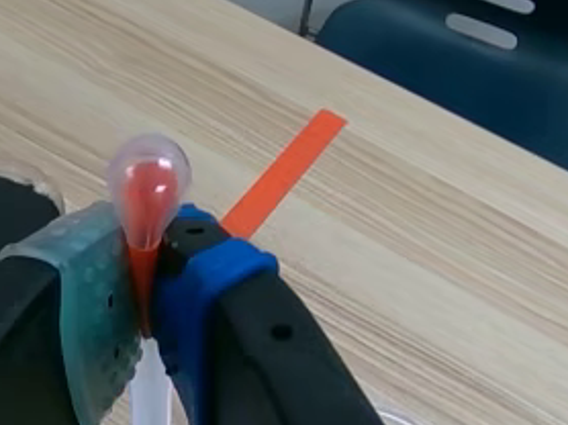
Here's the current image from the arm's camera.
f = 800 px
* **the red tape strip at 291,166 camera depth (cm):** 50.7
